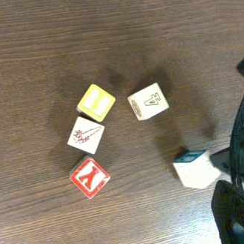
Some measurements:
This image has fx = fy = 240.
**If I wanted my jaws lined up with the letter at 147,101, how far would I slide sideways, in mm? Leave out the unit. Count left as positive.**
-56

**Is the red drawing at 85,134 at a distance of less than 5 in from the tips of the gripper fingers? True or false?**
False.

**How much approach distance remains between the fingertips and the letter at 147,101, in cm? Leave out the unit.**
16.6

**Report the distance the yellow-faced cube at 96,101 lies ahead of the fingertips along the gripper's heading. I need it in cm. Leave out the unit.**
15.9

